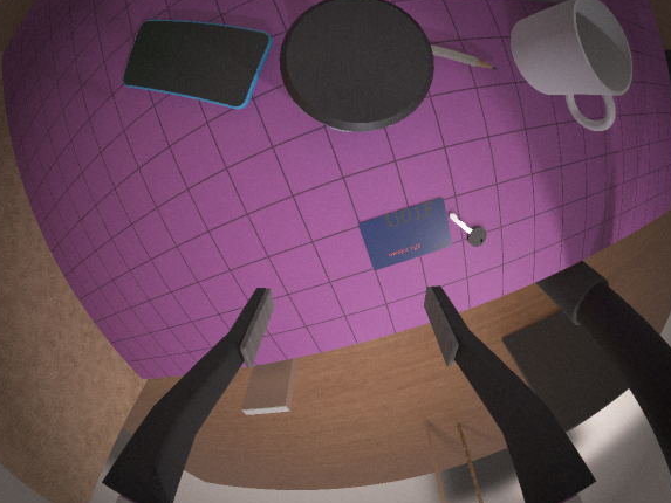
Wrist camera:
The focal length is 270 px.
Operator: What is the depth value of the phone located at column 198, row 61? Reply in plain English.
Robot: The phone located at column 198, row 61 has a depth from the camera of 174 mm.
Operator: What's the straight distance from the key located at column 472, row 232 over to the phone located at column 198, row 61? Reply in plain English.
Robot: The real-world distance between the key located at column 472, row 232 and the phone located at column 198, row 61 is approximately 310 mm.
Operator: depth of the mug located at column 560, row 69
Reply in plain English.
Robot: The photo places the mug located at column 560, row 69 at a depth of 126 mm.
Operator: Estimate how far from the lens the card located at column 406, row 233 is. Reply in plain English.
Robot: Seen from the camera, the card located at column 406, row 233 lies at a depth of 252 mm.
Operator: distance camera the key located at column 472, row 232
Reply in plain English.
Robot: The range from the camera to the key located at column 472, row 232 is 248 mm.
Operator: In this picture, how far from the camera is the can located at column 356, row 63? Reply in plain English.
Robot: From where the picture was taken, the can located at column 356, row 63 is about 100 mm away.
